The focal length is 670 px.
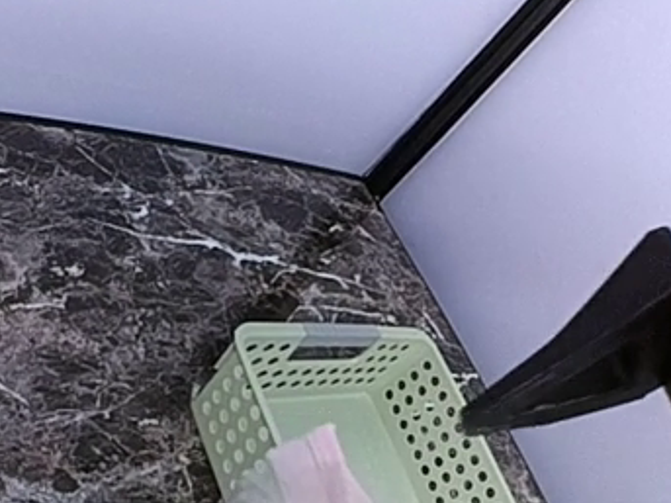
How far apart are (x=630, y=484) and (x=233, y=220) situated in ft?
1.73

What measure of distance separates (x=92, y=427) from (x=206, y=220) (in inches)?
10.35

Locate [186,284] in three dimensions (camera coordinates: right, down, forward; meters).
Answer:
(-0.122, 0.027, 0.542)

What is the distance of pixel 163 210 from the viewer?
1.926 ft

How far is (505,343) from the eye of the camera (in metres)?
0.81

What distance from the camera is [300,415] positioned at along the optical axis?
51.6cm

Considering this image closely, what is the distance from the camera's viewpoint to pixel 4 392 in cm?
37.1

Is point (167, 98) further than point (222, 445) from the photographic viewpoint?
Yes

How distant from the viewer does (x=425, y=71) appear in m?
0.82

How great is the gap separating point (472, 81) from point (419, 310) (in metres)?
0.31

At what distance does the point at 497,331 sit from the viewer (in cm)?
81.8

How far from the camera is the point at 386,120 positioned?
85.7cm

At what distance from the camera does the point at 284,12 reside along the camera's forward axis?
0.64 metres

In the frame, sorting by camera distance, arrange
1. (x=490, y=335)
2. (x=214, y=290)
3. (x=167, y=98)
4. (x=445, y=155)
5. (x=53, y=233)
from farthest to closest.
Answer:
1. (x=445, y=155)
2. (x=490, y=335)
3. (x=167, y=98)
4. (x=214, y=290)
5. (x=53, y=233)

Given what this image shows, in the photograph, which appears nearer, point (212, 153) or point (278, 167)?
point (212, 153)

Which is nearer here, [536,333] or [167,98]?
[167,98]

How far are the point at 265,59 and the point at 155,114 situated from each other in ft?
0.41

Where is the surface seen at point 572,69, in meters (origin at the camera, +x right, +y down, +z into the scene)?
(0.292, -0.225, 0.775)

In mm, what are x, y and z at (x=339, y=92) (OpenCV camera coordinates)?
(7, -185, 772)

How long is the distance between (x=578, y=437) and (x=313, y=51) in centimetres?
52.7

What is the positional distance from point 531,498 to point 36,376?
1.690 feet

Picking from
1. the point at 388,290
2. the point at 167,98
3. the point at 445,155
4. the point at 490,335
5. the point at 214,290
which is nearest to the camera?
the point at 214,290

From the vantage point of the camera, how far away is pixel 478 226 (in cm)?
84.9
